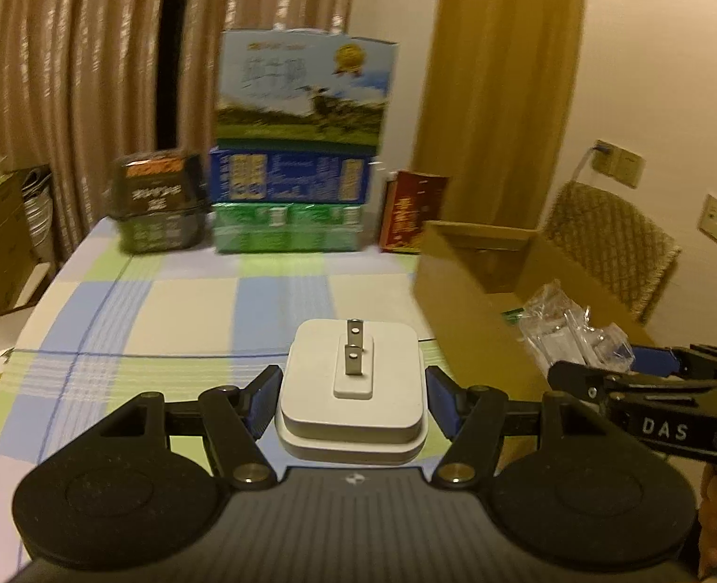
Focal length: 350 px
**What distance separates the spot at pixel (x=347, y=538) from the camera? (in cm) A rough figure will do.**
4 cm

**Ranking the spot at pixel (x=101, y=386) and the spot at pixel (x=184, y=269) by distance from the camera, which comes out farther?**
the spot at pixel (x=184, y=269)

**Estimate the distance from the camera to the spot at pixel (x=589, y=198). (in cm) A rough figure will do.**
77 cm

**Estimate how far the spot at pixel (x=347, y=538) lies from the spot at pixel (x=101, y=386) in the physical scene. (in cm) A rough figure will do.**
41 cm

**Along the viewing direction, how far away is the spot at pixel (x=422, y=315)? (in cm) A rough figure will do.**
51 cm

